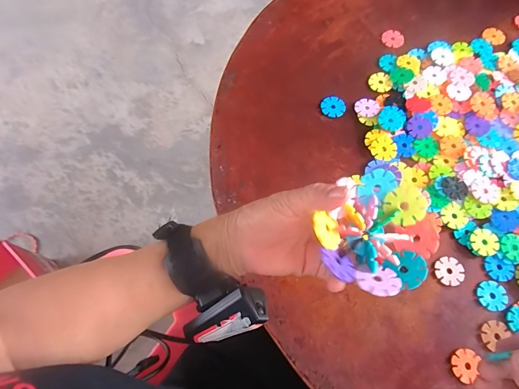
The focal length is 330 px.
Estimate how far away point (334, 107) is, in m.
0.448
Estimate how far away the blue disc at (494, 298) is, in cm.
36.5
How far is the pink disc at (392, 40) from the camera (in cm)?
49.8
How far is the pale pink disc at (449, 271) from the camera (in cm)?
37.7
